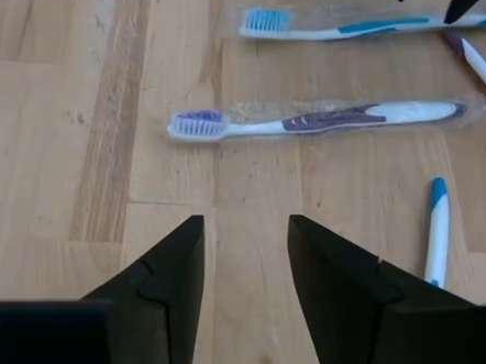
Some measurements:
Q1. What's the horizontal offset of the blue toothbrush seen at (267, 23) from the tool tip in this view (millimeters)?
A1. That's 25 mm to the right.

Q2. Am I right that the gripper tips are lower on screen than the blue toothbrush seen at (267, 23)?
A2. Yes.

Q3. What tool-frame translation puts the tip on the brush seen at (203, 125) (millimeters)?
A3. It's 15 mm to the left, 10 mm up and 90 mm forward.

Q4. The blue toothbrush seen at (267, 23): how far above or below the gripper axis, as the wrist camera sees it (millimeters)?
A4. Go 63 mm up.

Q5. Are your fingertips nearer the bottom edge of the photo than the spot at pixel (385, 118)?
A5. Yes.

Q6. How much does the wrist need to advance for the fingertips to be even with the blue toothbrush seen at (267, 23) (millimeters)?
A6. Approximately 150 mm.

